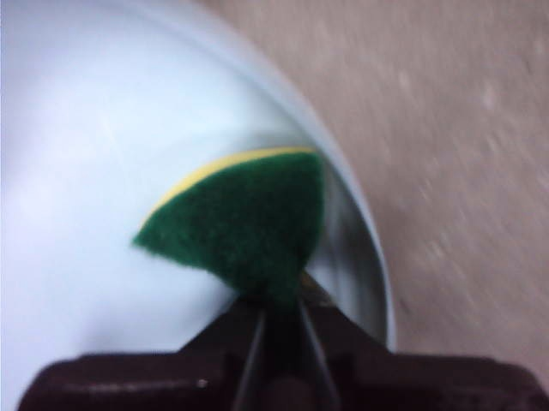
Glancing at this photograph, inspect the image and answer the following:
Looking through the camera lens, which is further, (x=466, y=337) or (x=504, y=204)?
(x=504, y=204)

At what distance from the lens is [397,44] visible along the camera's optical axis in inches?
12.50

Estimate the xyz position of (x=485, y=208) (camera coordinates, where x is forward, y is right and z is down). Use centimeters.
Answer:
(29.1, 15.3, 0.3)

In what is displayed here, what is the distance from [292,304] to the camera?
0.106m

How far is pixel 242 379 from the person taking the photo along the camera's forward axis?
0.237ft

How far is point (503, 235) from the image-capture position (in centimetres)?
28.8

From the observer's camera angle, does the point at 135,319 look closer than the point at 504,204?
Yes

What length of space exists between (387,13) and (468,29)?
7.6cm

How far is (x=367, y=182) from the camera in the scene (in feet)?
0.910

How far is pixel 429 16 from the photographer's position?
33.3 centimetres

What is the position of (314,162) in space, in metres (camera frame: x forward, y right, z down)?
(0.146, 0.012, -0.016)

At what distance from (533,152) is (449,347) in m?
0.176

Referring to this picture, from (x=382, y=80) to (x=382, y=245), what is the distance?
133mm

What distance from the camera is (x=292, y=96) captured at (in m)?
0.285

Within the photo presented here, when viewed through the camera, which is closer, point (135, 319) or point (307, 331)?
point (307, 331)

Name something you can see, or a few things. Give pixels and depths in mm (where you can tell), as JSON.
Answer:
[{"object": "cloth", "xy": [245, 227], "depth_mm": 116}, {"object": "plate", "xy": [93, 170]}]

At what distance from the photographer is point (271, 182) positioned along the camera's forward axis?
13.0 cm

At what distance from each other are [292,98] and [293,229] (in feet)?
0.606
